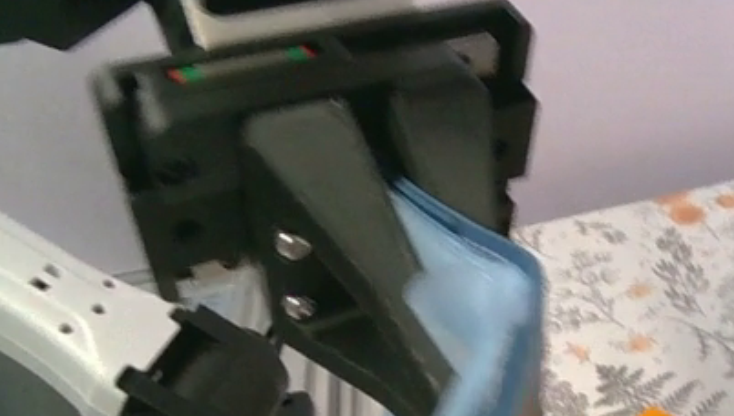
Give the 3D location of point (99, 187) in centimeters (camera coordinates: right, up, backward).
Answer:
(-22.8, 1.5, -72.6)

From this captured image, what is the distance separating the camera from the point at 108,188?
2.385 ft

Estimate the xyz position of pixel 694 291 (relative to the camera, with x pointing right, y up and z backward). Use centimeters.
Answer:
(24.8, -6.1, -56.2)

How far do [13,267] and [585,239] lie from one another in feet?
1.408

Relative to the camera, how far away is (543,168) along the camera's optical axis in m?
0.710

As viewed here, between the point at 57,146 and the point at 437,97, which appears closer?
the point at 437,97

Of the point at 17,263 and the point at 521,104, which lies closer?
the point at 521,104

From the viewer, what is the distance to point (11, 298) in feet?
1.304

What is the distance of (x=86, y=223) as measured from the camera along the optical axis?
0.746 m

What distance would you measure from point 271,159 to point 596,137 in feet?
1.916

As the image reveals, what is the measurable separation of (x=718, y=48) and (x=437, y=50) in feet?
1.818

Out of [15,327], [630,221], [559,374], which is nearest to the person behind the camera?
[15,327]

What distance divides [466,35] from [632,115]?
1.743ft

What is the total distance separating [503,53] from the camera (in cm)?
20.0

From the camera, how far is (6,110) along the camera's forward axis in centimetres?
69.1

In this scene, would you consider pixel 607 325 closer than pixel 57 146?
Yes

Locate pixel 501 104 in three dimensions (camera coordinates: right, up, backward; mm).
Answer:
(36, 27, -209)

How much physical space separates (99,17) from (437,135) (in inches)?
5.56

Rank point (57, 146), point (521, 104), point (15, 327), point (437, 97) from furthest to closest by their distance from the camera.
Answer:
point (57, 146) > point (15, 327) > point (521, 104) > point (437, 97)

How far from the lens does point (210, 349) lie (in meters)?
0.421

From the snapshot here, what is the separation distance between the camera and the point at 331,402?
572mm

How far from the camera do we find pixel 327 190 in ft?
0.496

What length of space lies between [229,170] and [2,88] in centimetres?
57.9
